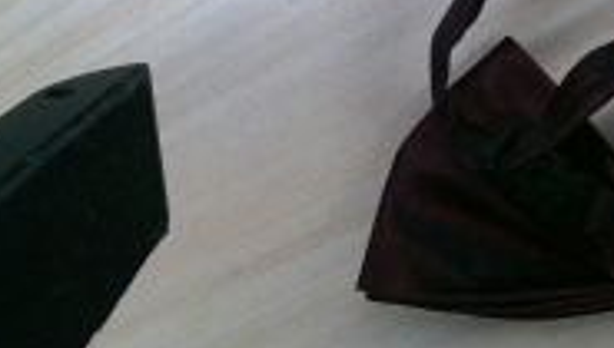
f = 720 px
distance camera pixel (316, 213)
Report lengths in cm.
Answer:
Approximately 16.1 centimeters.
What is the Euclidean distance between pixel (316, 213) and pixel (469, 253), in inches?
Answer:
Close to 1.4 inches.
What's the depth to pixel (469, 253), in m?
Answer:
Roughly 0.140 meters from the viewpoint.
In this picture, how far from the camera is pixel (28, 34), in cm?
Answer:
Its depth is about 17.9 centimeters.
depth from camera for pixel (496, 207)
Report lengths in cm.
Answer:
It's about 13.7 centimeters away.
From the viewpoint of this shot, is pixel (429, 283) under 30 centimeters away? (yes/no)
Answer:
yes
